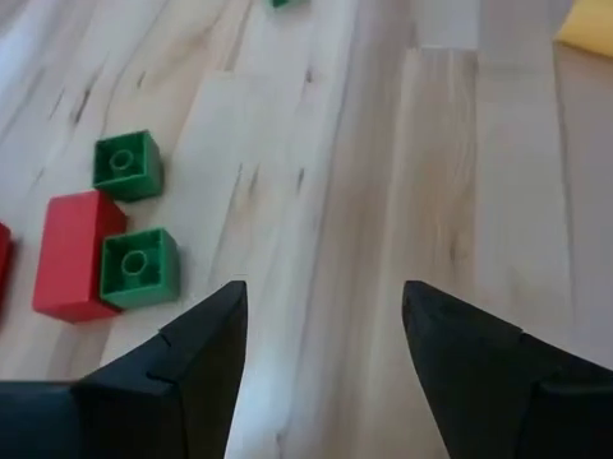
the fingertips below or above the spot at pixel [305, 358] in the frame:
above
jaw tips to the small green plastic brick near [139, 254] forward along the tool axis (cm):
9
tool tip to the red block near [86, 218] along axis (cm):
10
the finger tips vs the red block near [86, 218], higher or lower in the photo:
lower
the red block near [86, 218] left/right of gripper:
left
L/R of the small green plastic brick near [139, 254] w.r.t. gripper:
left
